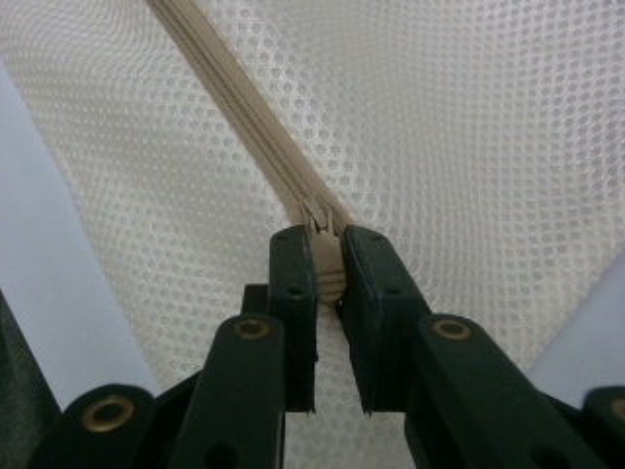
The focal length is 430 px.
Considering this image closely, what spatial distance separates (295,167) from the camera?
10.1 centimetres

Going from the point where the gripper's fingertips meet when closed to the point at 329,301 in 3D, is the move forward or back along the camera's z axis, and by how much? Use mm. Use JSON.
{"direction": "back", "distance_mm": 20}

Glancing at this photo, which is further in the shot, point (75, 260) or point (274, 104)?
point (75, 260)

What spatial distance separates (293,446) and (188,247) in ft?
0.181

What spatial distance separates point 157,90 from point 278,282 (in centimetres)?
7.2

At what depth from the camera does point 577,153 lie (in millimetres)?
145

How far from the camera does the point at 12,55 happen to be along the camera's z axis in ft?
0.505

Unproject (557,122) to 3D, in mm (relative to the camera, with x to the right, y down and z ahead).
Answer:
(83, -38, 148)

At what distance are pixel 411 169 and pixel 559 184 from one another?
0.055m

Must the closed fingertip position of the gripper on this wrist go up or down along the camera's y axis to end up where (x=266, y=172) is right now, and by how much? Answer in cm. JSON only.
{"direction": "up", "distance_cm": 2.1}

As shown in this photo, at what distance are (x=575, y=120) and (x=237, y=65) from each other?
11.4 cm

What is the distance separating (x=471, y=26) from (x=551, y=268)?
92 mm

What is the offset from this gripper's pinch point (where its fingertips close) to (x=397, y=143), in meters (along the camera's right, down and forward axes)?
(0.022, -0.033, 0.011)

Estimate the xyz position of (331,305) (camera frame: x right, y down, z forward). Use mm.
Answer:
(4, 16, 96)

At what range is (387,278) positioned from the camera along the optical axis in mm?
79

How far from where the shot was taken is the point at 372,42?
148mm

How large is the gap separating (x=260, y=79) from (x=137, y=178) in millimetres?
45

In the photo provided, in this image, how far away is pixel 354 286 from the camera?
85mm

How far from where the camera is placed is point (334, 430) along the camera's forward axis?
0.301 ft

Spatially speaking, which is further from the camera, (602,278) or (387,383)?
(602,278)

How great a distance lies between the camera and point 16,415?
7.35 inches

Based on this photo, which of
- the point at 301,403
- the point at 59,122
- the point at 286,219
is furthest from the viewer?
the point at 59,122

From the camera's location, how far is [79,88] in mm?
130

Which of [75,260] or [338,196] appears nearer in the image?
[338,196]

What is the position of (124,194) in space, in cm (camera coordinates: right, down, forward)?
(-5.6, -1.2, 12.2)

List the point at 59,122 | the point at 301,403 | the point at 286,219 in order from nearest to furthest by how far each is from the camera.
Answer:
the point at 301,403
the point at 286,219
the point at 59,122

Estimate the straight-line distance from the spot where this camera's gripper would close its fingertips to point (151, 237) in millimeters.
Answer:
48
